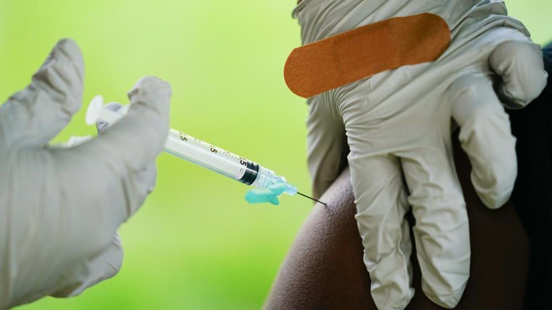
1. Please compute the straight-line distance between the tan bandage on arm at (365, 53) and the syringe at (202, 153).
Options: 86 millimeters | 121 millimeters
86 millimeters
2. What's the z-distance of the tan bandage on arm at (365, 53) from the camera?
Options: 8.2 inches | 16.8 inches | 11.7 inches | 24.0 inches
11.7 inches
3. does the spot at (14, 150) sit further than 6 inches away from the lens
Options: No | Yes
Yes
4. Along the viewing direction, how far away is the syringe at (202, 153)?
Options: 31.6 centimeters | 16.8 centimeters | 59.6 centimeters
31.6 centimeters
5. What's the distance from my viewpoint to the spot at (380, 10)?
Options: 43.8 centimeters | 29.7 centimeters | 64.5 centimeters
29.7 centimeters
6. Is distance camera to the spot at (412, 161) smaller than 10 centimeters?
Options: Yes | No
No
